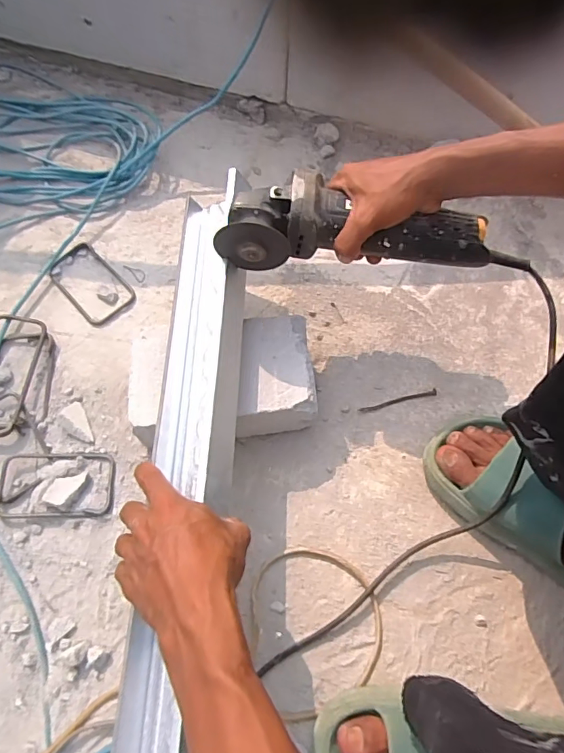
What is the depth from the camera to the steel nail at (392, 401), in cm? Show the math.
Opposite edges: (358, 411), (437, 391)
True span across the line of sight ≈ 9.9 cm
Span in the image = √((437 - 358)² + (411 - 391)²) = 81 px
Focal length ≈ 470 px
Distance = focal length · true span / span in the image = 470 · 9.9 / 81 = 57.4 cm
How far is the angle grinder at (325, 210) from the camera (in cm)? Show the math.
Opposite edges: (227, 260), (525, 260)
True span across the line of sight ≈ 30.7 cm
Span in the image = 525 - 227 = 298 px
Distance = focal length · true span / span in the image = 470 · 30.7 / 298 = 48.4 cm
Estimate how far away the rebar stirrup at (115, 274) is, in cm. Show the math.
Opposite edges: (64, 254), (119, 315)
True span across the line of sight ≈ 11.0 cm
Span in the image = √((119 - 64)² + (315 - 254)²) = 82 px
Distance = focal length · true span / span in the image = 470 · 11.0 / 82 = 63.0 cm
